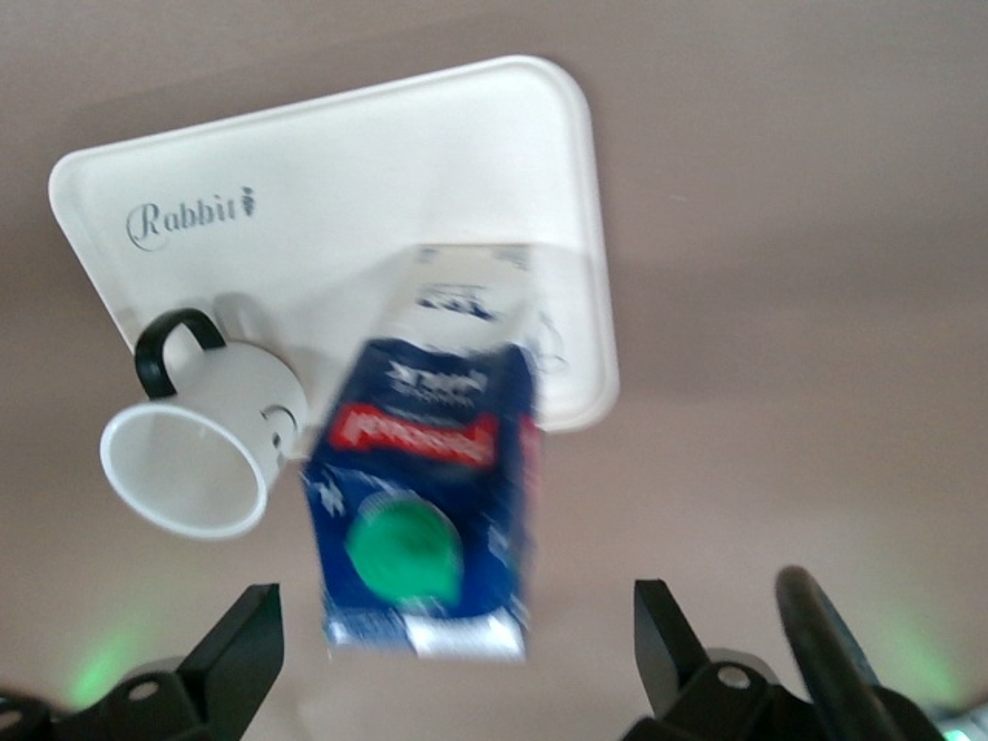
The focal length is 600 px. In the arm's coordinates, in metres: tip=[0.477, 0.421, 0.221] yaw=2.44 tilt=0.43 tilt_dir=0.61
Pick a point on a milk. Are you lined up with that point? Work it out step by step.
Milk: at (425, 494)
Spot straight below the gripper: (466, 548)
Gap right in the image ≈ -0.014 m
Gap up in the image ≈ 0.012 m
Image right, in the arm's axes = (cos(yaw), sin(yaw)) = (cos(2.44), sin(2.44)) = (-0.764, 0.645)
Image up, in the arm's axes = (-sin(yaw), cos(yaw)) = (-0.645, -0.764)
Move = gap right × image right + gap up × image up = -0.014 × (-0.764, 0.645) + 0.012 × (-0.645, -0.764) = (0.003, -0.018) m
New position = tip + move = (0.477, 0.421) + (0.003, -0.018) = (0.480, 0.403) m
Distance to move = √(0.003² + (-0.018)²) = 0.018 m
Lined up (within 0.02 m)? 0.018 < 0.02, so yes
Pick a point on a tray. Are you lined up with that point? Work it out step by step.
Tray: at (357, 172)
Spot straight below the gripper: (466, 548)
Gap right in the image ≈ -0.087 m
Gap up in the image ≈ 0.066 m
Image right, in the arm's axes = (cos(yaw), sin(yaw)) = (cos(2.44), sin(2.44)) = (-0.764, 0.645)
Image up, in the arm's axes = (-sin(yaw), cos(yaw)) = (-0.645, -0.764)
Move = gap right × image right + gap up × image up = -0.087 × (-0.764, 0.645) + 0.066 × (-0.645, -0.764) = (0.024, -0.107) m
New position = tip + move = (0.477, 0.421) + (0.024, -0.107) = (0.501, 0.314) m
Distance to move = √(0.024² + (-0.107)²) = 0.110 m
Lined up (within 0.02 m)? 0.110 ≥ 0.02, so no
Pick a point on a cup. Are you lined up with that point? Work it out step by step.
Cup: at (192, 448)
Spot straight below the gripper: (466, 548)
Gap right in the image ≈ -0.192 m
Gap up in the image ≈ -0.085 m (measured parallel to the ground, though from here the point appears above the landing spot)
Image right, in the arm's axes = (cos(yaw), sin(yaw)) = (cos(2.44), sin(2.44)) = (-0.764, 0.645)
Image up, in the arm's axes = (-sin(yaw), cos(yaw)) = (-0.645, -0.764)
Move = gap right × image right + gap up × image up = -0.192 × (-0.764, 0.645) + (-0.085) × (-0.645, -0.764) = (0.202, -0.059) m
New position = tip + move = (0.477, 0.421) + (0.202, -0.059) = (0.679, 0.362) m
Distance to move = √(0.202² + (-0.059)²) = 0.210 m
Lined up (within 0.02 m)? 0.210 ≥ 0.02, so no
